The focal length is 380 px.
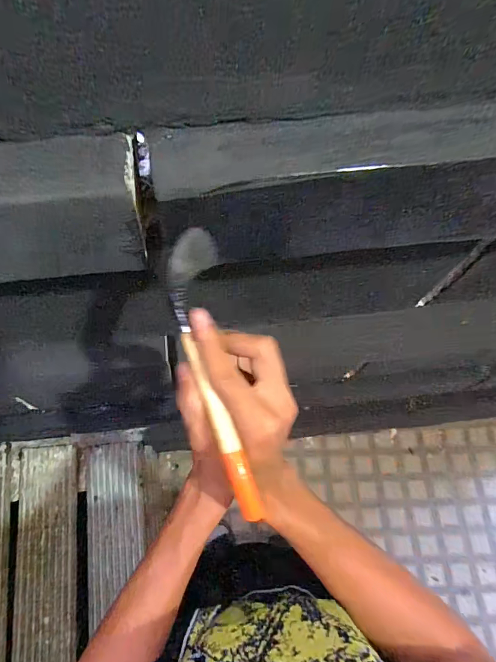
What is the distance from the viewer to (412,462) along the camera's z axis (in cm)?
56.6

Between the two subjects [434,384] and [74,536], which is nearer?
[434,384]

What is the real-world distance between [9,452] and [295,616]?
0.851 m

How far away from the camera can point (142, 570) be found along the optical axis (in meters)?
0.340

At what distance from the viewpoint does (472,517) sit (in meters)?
0.539

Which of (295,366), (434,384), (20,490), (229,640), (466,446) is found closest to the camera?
(229,640)

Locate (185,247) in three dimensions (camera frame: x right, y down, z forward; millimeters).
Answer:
(-43, -52, 252)

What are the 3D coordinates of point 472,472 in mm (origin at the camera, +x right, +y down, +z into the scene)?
(317, 210, 568)

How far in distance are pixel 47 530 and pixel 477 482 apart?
87.4 centimetres

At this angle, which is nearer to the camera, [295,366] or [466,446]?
[466,446]

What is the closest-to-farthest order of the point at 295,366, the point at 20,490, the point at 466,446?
the point at 466,446
the point at 295,366
the point at 20,490

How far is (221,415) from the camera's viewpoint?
0.248 m

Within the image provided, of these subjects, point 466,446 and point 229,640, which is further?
point 466,446

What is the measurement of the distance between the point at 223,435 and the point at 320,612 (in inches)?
7.43

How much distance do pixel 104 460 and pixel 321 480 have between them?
1.940 feet

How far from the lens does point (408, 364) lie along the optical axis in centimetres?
66.2

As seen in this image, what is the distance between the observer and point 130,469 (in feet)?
2.905

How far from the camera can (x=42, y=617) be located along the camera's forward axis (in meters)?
0.721

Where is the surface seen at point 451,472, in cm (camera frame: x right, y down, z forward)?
(28.6, 20.9, 56.4)

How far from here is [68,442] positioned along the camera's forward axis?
89.5 cm

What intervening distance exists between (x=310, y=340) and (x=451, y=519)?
348 mm

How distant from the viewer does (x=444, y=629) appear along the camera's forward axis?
32.2cm

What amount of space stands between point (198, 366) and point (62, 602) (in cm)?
86.2
